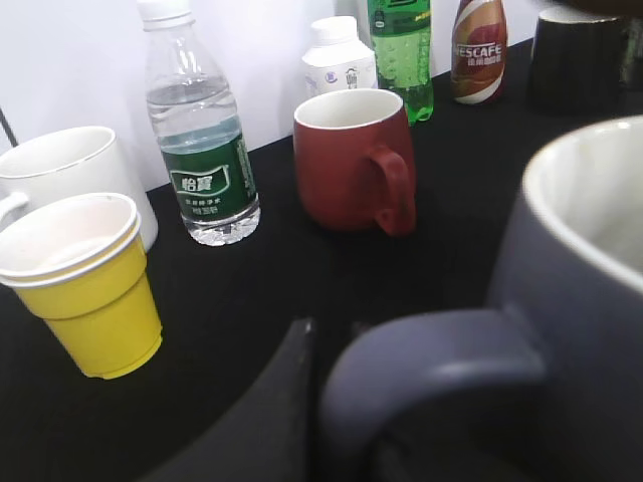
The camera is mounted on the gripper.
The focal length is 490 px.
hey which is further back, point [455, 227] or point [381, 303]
point [455, 227]

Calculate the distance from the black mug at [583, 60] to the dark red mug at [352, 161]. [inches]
10.6

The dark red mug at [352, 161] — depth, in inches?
12.7

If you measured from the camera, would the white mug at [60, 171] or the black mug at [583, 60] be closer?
white mug

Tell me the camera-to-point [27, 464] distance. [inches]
8.9

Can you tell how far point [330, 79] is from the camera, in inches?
16.6

